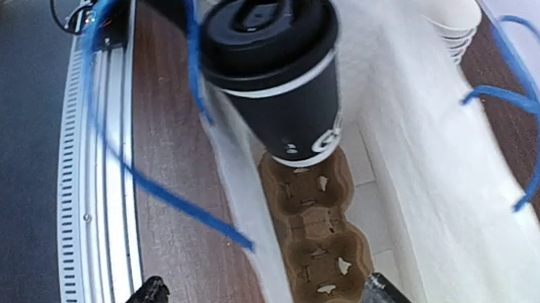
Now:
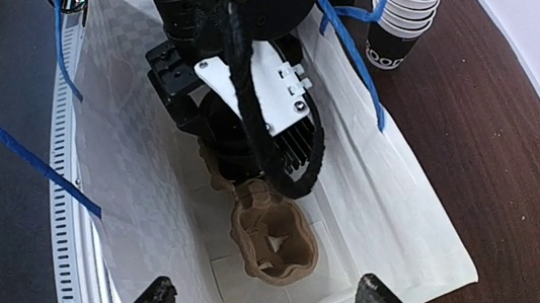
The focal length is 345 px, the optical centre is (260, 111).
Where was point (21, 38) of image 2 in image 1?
[29, 58]
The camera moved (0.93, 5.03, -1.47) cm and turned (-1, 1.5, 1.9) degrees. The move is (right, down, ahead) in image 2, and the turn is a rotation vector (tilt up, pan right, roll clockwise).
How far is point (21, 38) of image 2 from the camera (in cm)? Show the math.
Match in image 1: (29, 58)
Lens distortion: too large to triangulate
Depth by eye ≈ 57.9 cm
